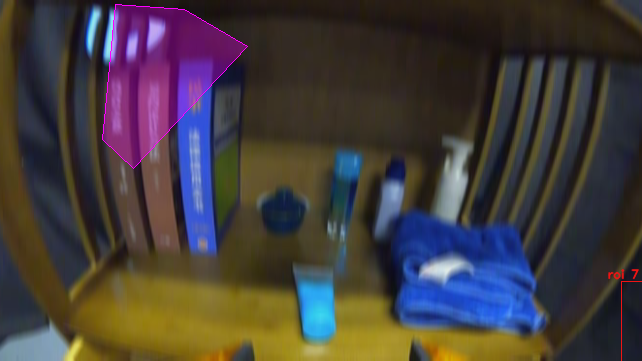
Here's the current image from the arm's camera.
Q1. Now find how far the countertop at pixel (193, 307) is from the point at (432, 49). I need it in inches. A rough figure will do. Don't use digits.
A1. twenty inches

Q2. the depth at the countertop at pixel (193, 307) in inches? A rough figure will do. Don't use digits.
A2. eleven inches

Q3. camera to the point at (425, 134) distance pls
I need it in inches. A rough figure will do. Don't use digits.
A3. twenty inches

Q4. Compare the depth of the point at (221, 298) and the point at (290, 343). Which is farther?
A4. the point at (221, 298)

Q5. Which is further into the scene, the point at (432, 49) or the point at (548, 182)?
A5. the point at (432, 49)

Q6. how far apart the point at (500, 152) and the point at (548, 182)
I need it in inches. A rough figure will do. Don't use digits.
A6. six inches

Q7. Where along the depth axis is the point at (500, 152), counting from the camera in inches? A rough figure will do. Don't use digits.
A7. eighteen inches

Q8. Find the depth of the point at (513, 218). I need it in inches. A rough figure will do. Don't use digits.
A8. fifteen inches

